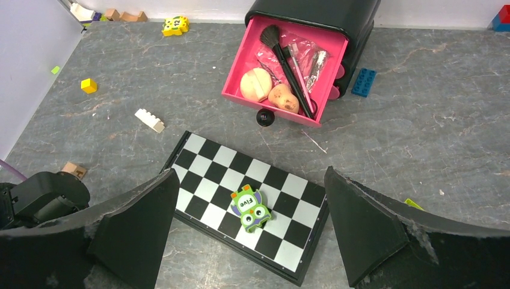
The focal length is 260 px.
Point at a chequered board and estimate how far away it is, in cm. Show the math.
Location: (215, 170)
Endpoints: (226, 242), (261, 162)
Size in pixels = √((261 − 226)² + (242 − 162)²) = 87 px
Physical size ≈ 15.0 cm
Distance from the camera = focal length × physical size ÷ size in pixels = 260 × 15.0 ÷ 87 = 44.8 cm
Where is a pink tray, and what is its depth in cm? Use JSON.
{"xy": [328, 39], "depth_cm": 42.0}
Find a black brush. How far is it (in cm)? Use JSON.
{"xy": [270, 36], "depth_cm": 45.2}
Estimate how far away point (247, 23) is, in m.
0.462
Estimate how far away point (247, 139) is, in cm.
54.2
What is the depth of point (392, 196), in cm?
44.9
